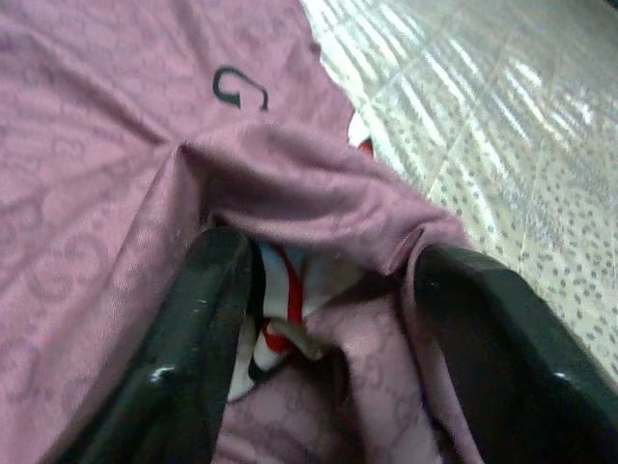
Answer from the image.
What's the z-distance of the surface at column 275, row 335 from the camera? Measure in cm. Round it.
12
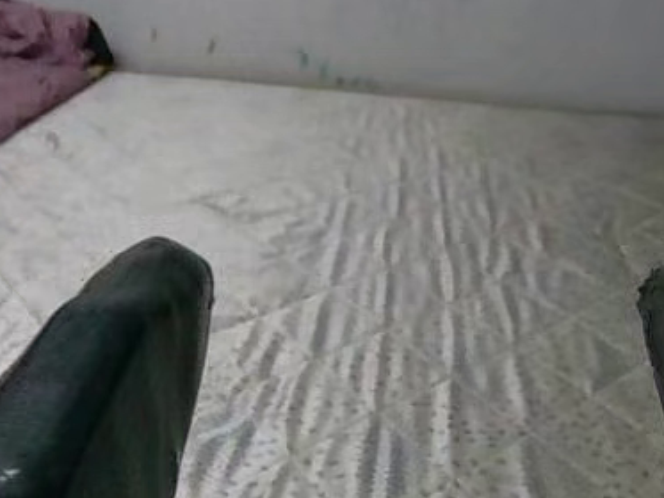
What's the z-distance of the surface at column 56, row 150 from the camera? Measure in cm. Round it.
115
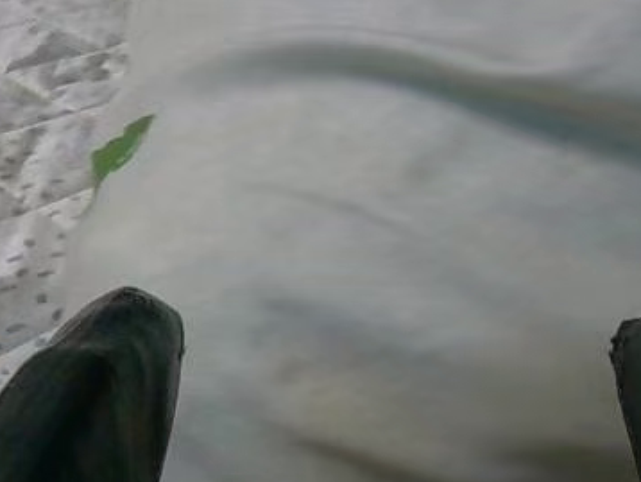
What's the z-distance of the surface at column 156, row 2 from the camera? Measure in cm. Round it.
35
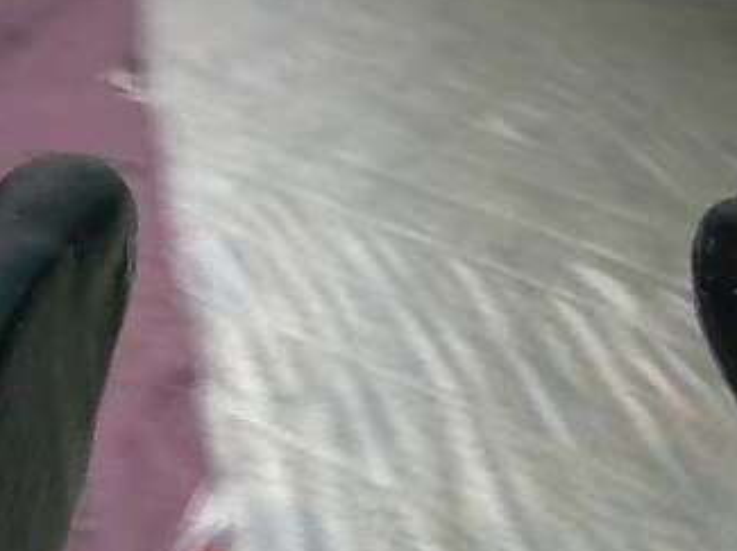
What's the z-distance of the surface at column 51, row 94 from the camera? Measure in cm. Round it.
91
